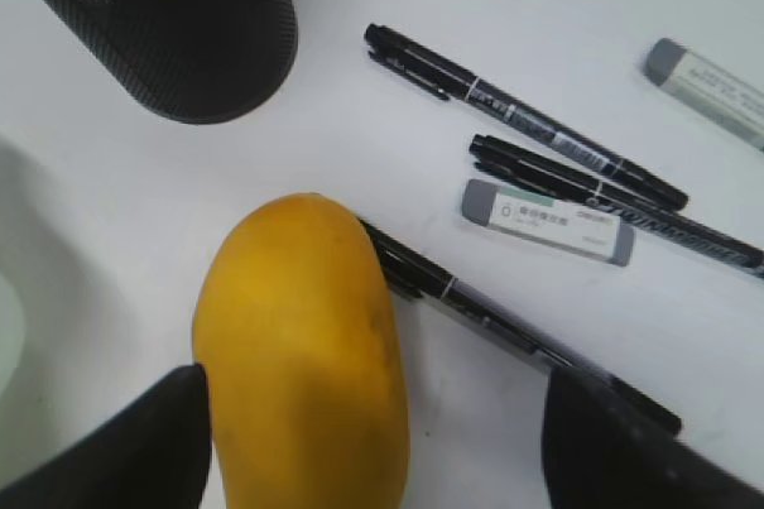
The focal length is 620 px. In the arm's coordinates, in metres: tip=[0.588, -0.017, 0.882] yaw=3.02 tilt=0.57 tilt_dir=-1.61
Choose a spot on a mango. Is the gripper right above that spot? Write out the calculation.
Mango: pixel (303, 382)
Going straight down, the gripper lands at: (384, 400)
Offset right in the image ≈ -0.018 m
Offset up in the image ≈ 0.008 m
Image right, in the arm's axes = (cos(yaw), sin(yaw)) = (cos(3.02), sin(3.02)) = (-0.993, 0.121)
Image up, in the arm's axes = (-sin(yaw), cos(yaw)) = (-0.121, -0.993)
Move = offset right × image right + offset up × image up = -0.018 × (-0.993, 0.121) + 0.008 × (-0.121, -0.993) = (0.017, -0.010) m
New position = tip + move = (0.588, -0.017) + (0.017, -0.010) = (0.605, -0.027) m
Distance to move = √(0.017² + (-0.010)²) = 0.01972 m
Lined up (within 0.02 m)? 0.01972 < 0.02, so yes
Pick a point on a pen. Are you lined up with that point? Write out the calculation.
Pen: pixel (512, 330)
Going straight down, the gripper lands at: (384, 400)
Offset right in the image ≈ 0.045 m
Offset up in the image ≈ 0.026 m
Image right, in the arm's axes = (cos(yaw), sin(yaw)) = (cos(3.02), sin(3.02)) = (-0.993, 0.121)
Image up, in the arm's axes = (-sin(yaw), cos(yaw)) = (-0.121, -0.993)
Move = offset right × image right + offset up × image up = 0.045 × (-0.993, 0.121) + 0.026 × (-0.121, -0.993) = (-0.048, -0.020) m
New position = tip + move = (0.588, -0.017) + (-0.048, -0.020) = (0.540, -0.037) m
Distance to move = √((-0.048)² + (-0.020)²) = 0.052 m
Lined up (within 0.02 m)? 0.052 ≥ 0.02, so no
